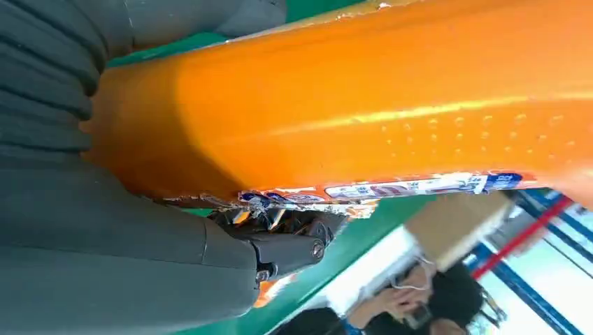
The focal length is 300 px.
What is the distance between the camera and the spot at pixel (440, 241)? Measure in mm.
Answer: about 730 millimetres
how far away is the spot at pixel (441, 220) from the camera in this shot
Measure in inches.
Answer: about 29.5 inches
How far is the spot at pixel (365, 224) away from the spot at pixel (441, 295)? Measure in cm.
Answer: about 97.9 centimetres
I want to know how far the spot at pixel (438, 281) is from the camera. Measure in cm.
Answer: about 137.2 centimetres
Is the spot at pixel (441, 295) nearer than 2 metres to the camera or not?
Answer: yes
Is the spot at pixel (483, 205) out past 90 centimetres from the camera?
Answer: no
